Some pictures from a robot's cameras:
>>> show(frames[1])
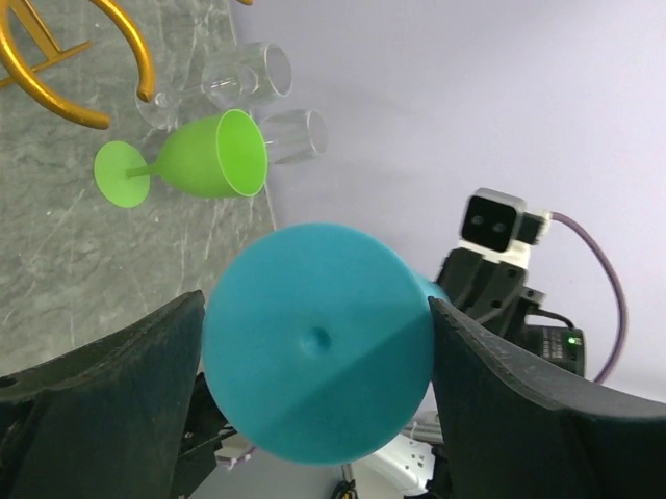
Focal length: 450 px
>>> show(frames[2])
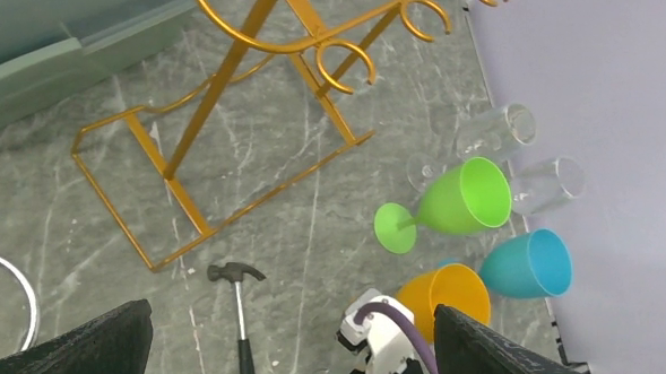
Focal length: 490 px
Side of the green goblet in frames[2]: right.
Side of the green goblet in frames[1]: left.
